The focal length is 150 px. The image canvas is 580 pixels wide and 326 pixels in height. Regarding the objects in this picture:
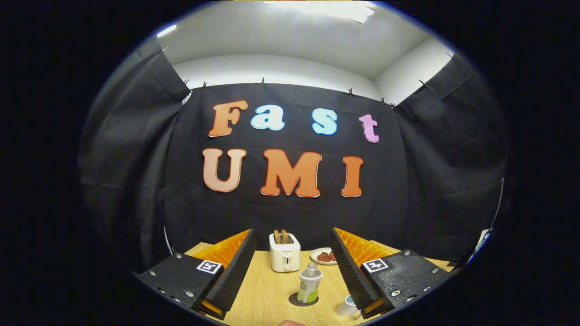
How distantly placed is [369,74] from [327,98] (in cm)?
248.5

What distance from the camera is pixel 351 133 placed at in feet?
3.328

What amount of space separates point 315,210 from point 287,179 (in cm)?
26.6

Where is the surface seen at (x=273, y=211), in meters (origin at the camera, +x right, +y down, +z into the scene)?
(-0.115, 0.273, 0.787)

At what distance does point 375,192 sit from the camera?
0.942 metres

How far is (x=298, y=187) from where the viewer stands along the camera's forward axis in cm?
83.2

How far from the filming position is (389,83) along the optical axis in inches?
77.86

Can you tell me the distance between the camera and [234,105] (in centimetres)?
94.4

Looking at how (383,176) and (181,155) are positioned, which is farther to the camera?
(383,176)

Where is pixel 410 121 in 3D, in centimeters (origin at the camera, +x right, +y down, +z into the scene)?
(116.7, -54.3, 107.1)

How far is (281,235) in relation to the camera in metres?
0.636

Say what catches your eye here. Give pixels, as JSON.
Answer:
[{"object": "coaster", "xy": [294, 299]}]

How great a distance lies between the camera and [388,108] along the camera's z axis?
4.072 ft

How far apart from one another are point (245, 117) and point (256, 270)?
101.6 cm

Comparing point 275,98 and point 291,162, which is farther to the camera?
point 275,98

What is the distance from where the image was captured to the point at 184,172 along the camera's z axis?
2.481 feet

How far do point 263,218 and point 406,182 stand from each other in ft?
3.833
